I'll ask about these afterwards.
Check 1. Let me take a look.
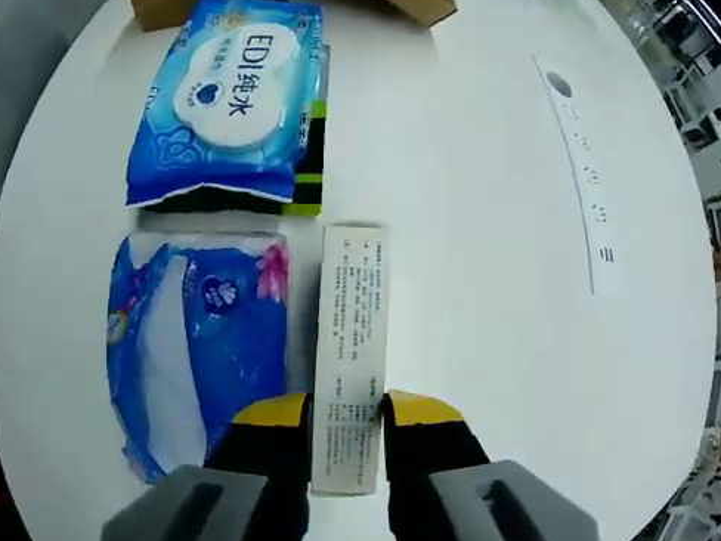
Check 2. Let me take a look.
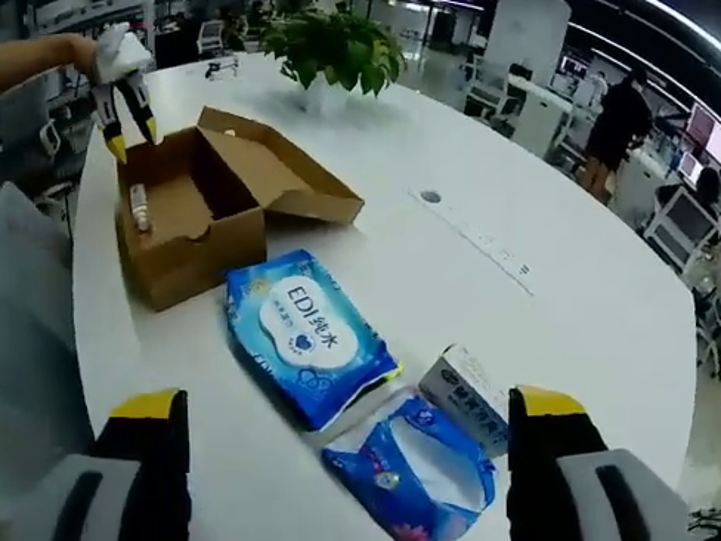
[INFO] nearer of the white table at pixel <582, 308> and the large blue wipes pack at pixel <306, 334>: The large blue wipes pack.
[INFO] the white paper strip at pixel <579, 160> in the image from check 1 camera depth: 25.5 cm.
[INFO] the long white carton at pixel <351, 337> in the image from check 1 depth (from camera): 12.0 cm.
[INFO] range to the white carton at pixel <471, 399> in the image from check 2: 24.5 cm.
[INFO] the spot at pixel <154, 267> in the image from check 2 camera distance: 26.6 cm.
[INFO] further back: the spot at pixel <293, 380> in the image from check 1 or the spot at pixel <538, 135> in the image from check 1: The spot at pixel <538, 135> in the image from check 1.
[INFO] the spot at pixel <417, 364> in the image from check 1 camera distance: 18.7 cm.
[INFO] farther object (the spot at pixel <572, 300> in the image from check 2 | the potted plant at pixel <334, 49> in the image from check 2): The potted plant at pixel <334, 49> in the image from check 2.
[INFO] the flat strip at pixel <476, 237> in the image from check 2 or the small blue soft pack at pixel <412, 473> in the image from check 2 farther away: The flat strip.
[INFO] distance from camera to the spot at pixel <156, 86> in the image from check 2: 94.6 cm.
